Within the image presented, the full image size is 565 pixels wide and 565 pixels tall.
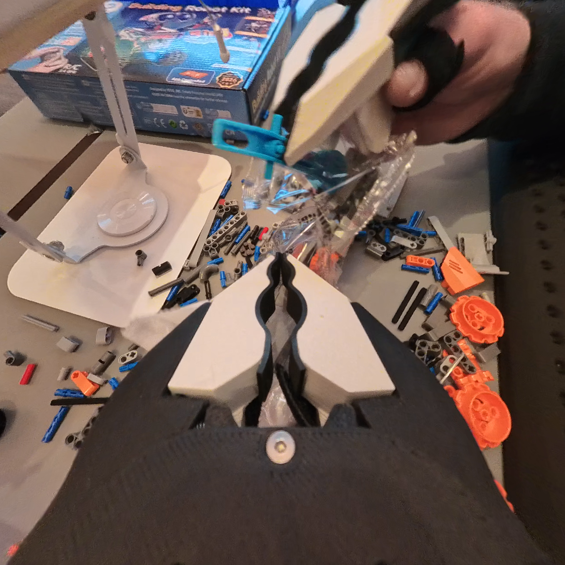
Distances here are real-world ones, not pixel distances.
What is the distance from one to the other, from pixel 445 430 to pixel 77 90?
47.7 centimetres

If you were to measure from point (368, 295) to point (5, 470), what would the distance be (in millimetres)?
307

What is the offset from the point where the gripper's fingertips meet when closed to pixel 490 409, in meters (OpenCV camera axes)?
(0.144, 0.103, 0.012)

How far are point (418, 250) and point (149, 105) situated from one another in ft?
1.180

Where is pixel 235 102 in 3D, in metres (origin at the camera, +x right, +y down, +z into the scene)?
(-0.054, -0.207, 0.272)

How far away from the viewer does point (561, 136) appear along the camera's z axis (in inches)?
9.73

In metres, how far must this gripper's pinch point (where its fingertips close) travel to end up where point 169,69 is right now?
0.302

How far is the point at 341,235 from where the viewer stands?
0.136 metres

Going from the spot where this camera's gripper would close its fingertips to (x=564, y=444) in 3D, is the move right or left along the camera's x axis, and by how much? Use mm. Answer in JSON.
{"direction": "right", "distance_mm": 176}

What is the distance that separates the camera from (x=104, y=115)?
1.056ft

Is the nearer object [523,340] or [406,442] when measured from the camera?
[406,442]

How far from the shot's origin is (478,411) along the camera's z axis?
0.537ft

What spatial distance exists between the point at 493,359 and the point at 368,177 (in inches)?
6.98

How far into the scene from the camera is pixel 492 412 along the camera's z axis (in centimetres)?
16.5

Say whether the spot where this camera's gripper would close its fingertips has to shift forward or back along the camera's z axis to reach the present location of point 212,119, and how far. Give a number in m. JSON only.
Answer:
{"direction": "forward", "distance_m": 0.143}

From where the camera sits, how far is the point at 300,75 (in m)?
0.123

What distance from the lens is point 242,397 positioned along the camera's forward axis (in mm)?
69

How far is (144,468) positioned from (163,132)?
397 mm

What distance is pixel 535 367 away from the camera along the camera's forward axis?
169mm

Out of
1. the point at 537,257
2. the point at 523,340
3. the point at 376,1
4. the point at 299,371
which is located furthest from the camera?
the point at 537,257

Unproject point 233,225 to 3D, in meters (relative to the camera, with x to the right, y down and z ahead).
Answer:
(-0.051, -0.060, 0.248)

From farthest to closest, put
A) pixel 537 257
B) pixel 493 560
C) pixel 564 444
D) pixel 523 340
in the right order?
pixel 537 257 > pixel 523 340 > pixel 564 444 > pixel 493 560

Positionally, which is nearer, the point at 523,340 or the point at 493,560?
the point at 493,560

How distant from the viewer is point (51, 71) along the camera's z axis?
292 millimetres

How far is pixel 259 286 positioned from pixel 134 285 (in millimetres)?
178

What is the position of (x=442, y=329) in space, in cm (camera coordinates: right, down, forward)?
(13.1, 3.9, 19.4)

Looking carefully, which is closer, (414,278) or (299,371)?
(299,371)
